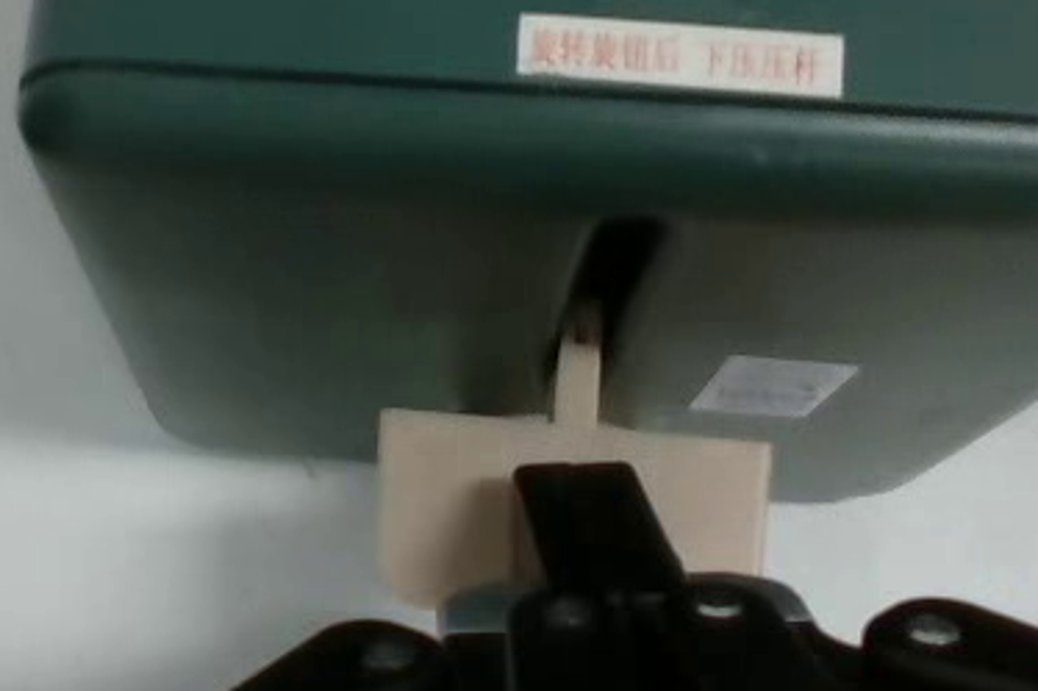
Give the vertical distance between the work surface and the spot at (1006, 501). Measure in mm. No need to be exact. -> ~0 mm
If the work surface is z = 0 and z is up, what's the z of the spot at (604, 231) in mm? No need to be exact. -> ~135 mm
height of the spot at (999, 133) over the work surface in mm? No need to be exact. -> ~149 mm
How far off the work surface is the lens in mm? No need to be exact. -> ~297 mm
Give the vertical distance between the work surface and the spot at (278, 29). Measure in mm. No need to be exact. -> ~151 mm
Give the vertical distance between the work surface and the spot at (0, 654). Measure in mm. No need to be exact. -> ~0 mm
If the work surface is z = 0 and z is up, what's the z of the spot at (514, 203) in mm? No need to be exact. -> ~141 mm
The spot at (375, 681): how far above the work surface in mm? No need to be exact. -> ~155 mm
